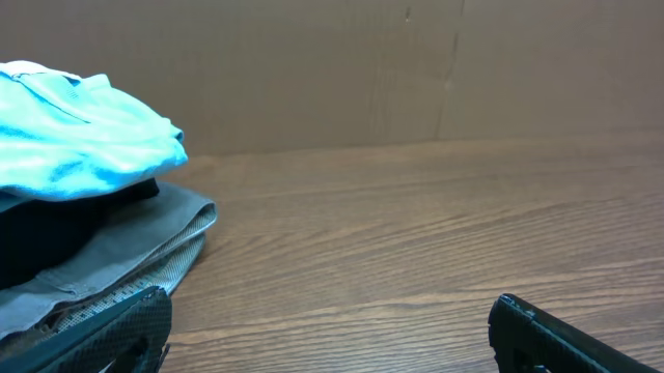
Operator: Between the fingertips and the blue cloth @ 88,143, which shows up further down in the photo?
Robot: The fingertips
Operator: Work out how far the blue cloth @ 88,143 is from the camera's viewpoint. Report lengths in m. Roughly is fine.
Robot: Around 0.23 m
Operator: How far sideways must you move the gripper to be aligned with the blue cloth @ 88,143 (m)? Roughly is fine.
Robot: Left 0.17 m
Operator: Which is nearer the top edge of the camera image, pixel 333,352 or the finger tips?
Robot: The finger tips
